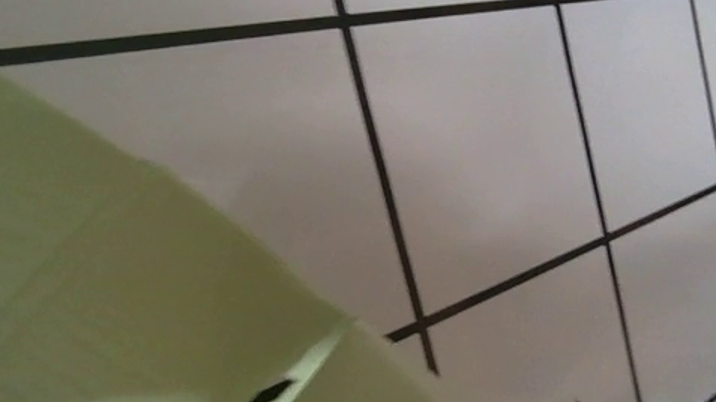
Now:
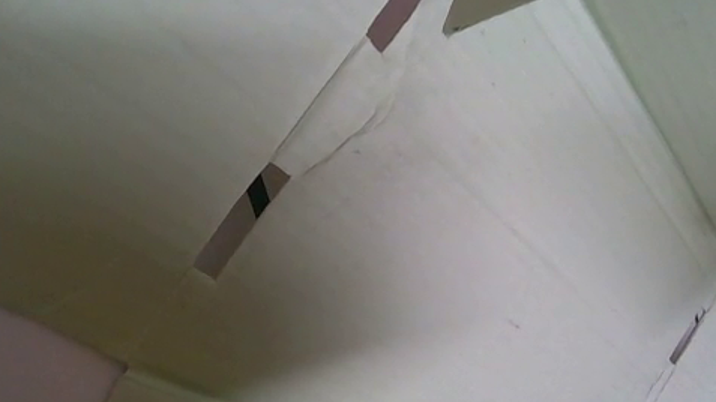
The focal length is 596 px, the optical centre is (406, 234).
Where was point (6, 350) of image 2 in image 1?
out of view
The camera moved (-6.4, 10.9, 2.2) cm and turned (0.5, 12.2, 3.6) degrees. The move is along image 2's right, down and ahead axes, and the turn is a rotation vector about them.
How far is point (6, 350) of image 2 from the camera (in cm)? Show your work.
Match in image 1: out of view, so can't triangulate
Depth by eye ≈ 8.0 cm
